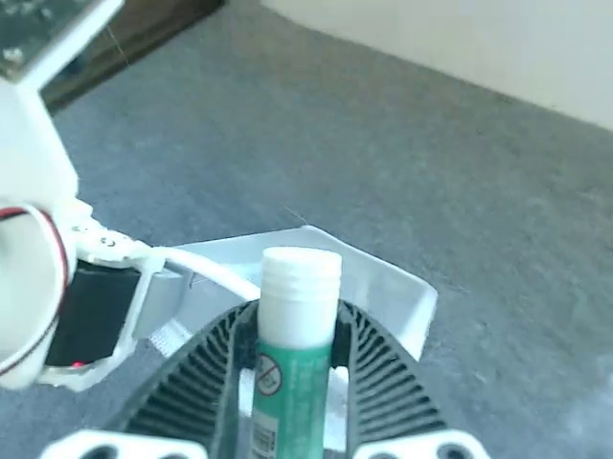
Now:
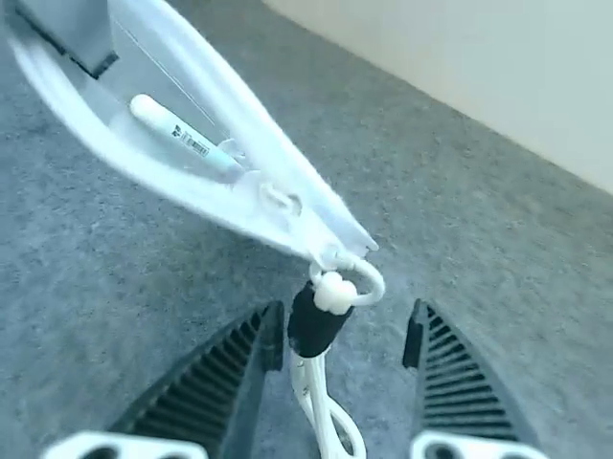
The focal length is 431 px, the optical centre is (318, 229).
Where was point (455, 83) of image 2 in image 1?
[495, 71]
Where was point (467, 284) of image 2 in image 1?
[539, 306]
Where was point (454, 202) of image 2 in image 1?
[515, 214]
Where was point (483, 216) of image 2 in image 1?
[546, 223]
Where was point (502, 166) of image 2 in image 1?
[560, 155]
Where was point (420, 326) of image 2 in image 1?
on the gripper
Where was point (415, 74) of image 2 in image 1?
[452, 68]
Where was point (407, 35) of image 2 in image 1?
[435, 35]
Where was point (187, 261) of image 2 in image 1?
hidden
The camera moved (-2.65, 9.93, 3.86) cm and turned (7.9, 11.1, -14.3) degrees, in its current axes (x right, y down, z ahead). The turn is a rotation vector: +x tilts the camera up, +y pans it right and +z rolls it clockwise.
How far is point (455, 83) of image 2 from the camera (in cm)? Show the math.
Match in image 1: (495, 71)
Lens distortion: small
Without the rotation = (495, 71) rotated by (-7.9, -11.1, 14.3) degrees = (423, 176)
Parallax in y = 176 - 83 = 93 px
Pixels from centre = 176 - 229 = -53 px
Depth = (focal length · move down - pixels from centre · move ahead) / parallax = (431 · 9.93 - (-53) · 3.86) / 93 = (4279.83 - (-204.58)) / 93 = 4484.41 / 93 = 48.2 cm
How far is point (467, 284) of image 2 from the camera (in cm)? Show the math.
Match in image 1: (539, 306)
Lens distortion: small
Without the rotation = (539, 306) rotated by (-7.9, -11.1, 14.3) degrees = (418, 402)
Parallax in y = 402 - 284 = 118 px
Pixels from centre = 402 - 229 = 173 px
Depth = (focal length · move down - pixels from centre · move ahead) / parallax = (431 · 9.93 - 173 · 3.86) / 118 = (4279.83 - 667.78) / 118 = 3612.05 / 118 = 30.6 cm
